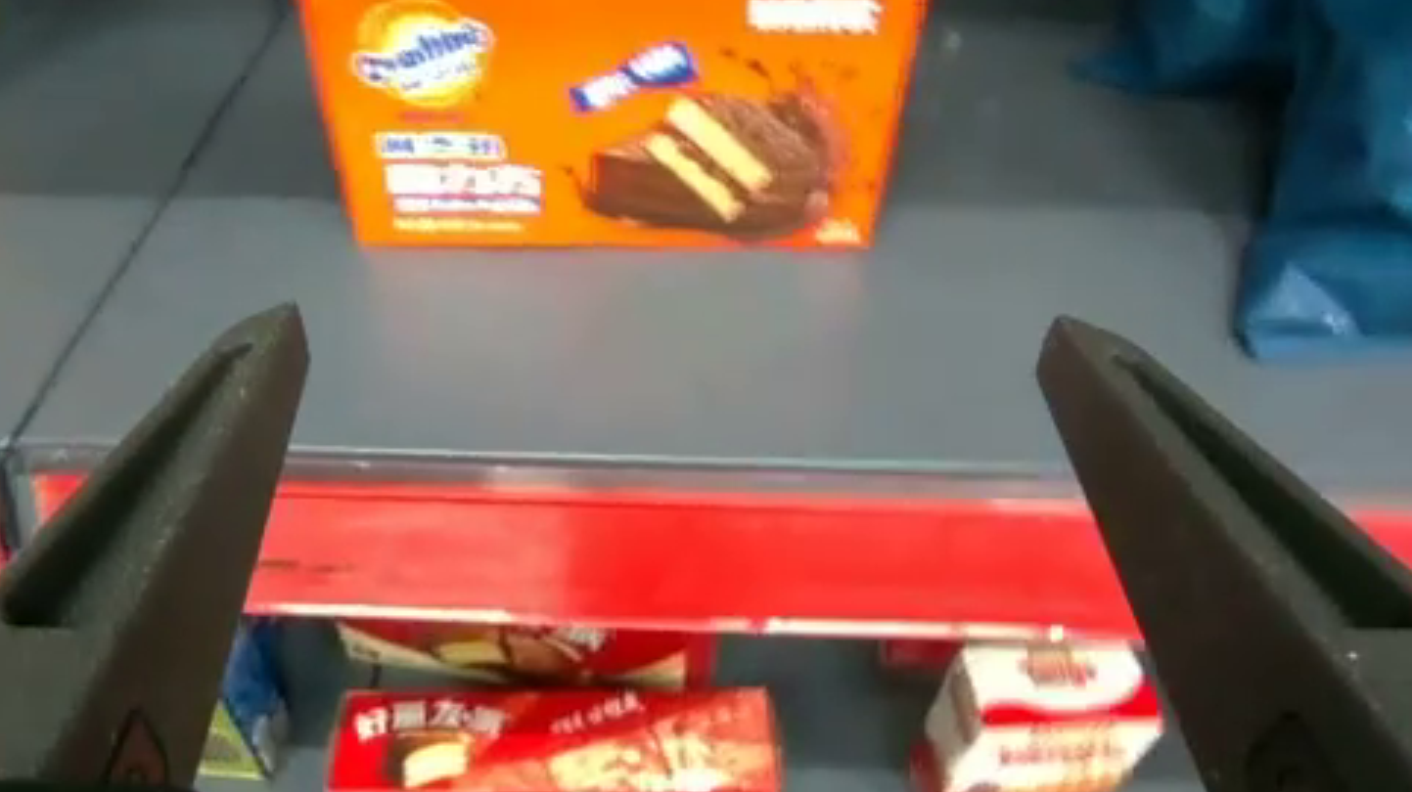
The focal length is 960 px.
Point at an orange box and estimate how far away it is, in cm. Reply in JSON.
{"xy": [612, 77], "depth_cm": 29.1}
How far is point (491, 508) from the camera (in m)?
0.265
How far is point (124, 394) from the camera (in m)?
0.290
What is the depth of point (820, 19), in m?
0.275
